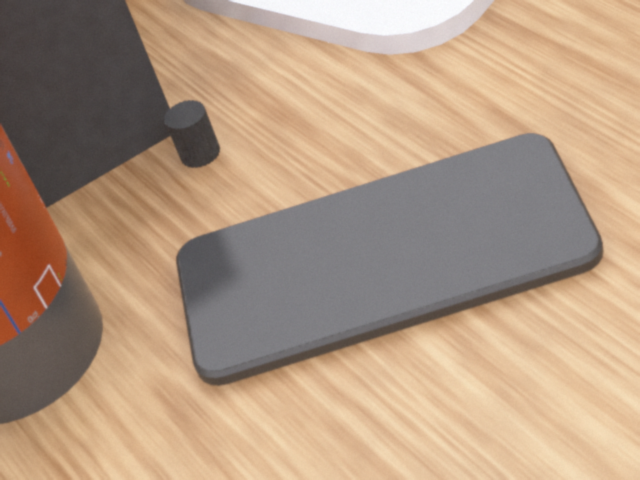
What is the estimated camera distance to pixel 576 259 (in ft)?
1.602

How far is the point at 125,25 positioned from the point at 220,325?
0.144m

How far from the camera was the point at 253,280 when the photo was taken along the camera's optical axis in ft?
1.704

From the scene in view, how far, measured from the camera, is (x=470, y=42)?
0.603 m

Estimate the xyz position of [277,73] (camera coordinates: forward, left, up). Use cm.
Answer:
(62.1, 2.0, 7.8)

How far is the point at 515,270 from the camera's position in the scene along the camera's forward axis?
1.612 feet

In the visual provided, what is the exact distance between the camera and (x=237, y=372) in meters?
0.491

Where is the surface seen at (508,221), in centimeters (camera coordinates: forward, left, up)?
(50.9, -7.3, 0.7)

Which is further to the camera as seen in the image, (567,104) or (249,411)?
(567,104)

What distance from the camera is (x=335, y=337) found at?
490mm

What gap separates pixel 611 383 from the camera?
0.457 m

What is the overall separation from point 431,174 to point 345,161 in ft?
0.152

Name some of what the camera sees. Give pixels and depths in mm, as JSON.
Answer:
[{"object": "phone", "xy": [383, 258], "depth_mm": 511}]

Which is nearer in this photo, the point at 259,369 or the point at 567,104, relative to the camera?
the point at 259,369

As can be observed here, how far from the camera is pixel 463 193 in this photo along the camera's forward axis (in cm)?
52.5

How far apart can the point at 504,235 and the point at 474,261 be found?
17 mm

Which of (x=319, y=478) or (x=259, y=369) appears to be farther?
(x=259, y=369)

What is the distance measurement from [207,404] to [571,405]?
0.440 feet
